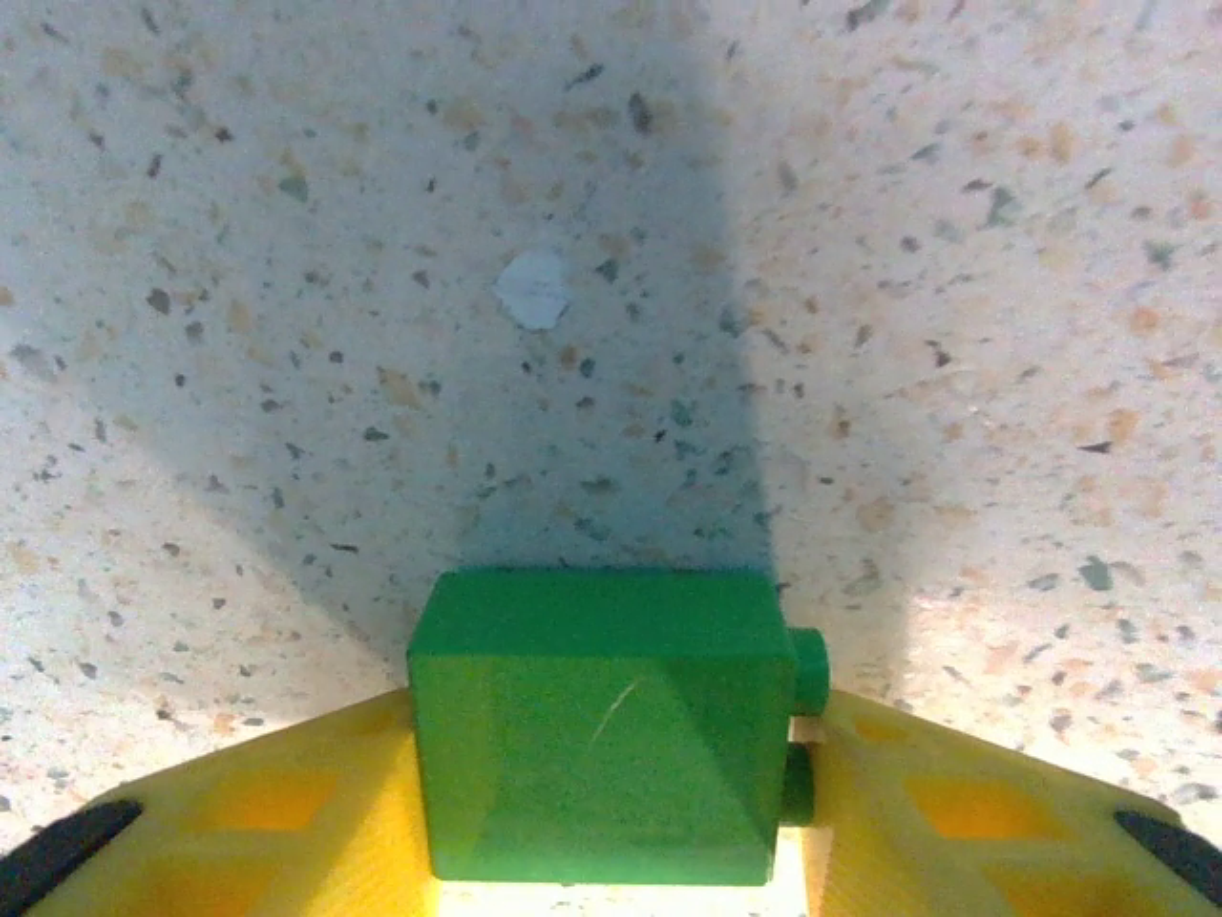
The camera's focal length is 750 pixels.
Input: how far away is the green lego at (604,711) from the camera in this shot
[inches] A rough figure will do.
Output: The green lego at (604,711) sits about 3 in away.
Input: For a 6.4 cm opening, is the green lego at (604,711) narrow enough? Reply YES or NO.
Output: YES
